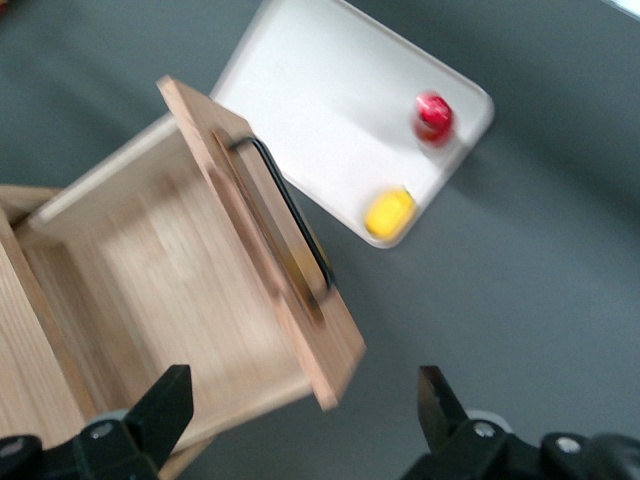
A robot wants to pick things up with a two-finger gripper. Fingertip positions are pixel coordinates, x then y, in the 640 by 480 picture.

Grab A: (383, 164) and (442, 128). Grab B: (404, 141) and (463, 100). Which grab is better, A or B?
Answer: B

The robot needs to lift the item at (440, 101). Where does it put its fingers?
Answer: [[405, 121], [461, 126]]

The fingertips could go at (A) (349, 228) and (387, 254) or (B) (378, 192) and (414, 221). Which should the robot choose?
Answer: B

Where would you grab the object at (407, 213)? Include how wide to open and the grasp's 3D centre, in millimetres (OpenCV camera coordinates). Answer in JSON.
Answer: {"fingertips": [[371, 199], [409, 228]], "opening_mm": 71, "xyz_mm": [98, -40, 576]}

